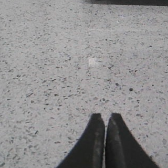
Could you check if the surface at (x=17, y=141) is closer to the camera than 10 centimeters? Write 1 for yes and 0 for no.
0
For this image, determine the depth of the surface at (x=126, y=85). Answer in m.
0.207 meters.
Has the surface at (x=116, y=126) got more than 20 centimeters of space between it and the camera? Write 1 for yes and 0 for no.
0
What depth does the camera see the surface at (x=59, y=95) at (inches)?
7.8 inches.
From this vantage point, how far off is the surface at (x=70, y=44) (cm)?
25.4 centimeters.
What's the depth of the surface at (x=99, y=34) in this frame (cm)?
26.9 centimeters.
